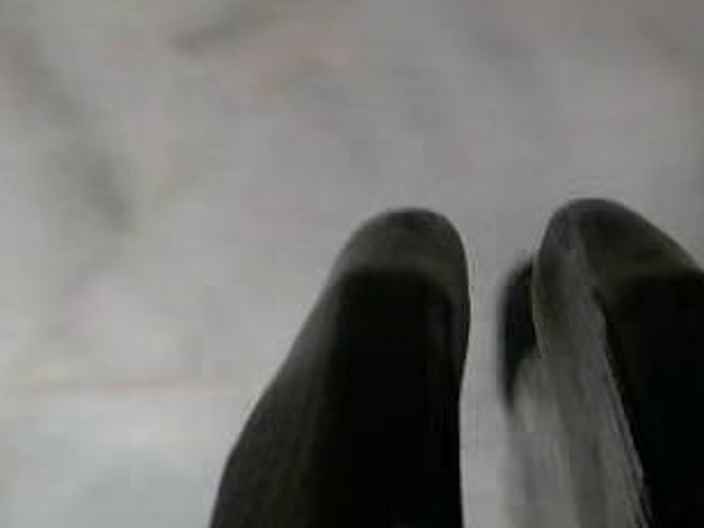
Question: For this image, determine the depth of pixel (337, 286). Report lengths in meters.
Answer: 0.081 meters.

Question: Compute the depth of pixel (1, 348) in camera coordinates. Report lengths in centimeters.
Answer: 74.3 centimeters.

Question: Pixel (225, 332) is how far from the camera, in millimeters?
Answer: 697 millimeters.

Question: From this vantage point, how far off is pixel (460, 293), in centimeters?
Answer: 8.5 centimeters.

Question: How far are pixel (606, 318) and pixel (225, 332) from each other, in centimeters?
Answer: 63.8 centimeters.

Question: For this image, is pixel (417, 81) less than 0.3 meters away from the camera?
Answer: No.

